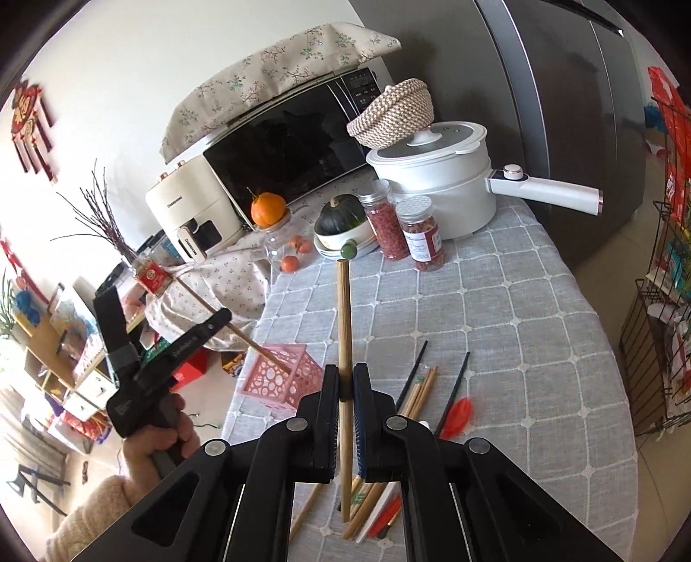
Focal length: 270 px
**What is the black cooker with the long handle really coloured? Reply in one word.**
White

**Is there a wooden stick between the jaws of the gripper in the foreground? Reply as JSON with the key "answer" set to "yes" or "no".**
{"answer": "yes"}

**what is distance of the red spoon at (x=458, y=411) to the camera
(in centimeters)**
Roughly 26.3 centimeters

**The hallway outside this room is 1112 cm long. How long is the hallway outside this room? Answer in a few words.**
1112 cm long

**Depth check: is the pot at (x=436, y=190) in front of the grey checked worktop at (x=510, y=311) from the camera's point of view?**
No

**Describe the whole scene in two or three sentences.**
A table with a grey checked cloth holds a long-handled cooker, jars, squashes, a pink basket and a scatter of chopsticks and other utensils. A microwave with a patterned cover stands at the back, with a large dark grey appliance to its right. A black gripper holds a wooden stick in the foreground, and a hand at the left holds another black gripper with a stick over the basket.

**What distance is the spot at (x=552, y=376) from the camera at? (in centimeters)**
Roughly 23.7 centimeters

